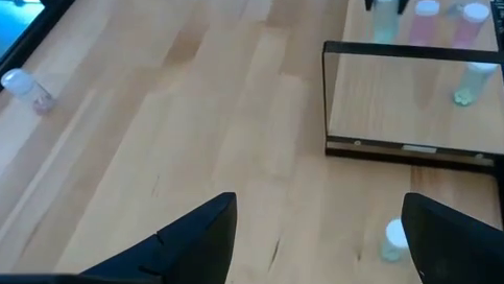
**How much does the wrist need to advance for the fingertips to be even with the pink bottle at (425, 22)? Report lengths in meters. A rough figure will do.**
0.33 m from the fingertips.

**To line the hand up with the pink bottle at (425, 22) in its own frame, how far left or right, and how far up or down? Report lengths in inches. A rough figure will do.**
It's 6 in to the right and 3 in up.

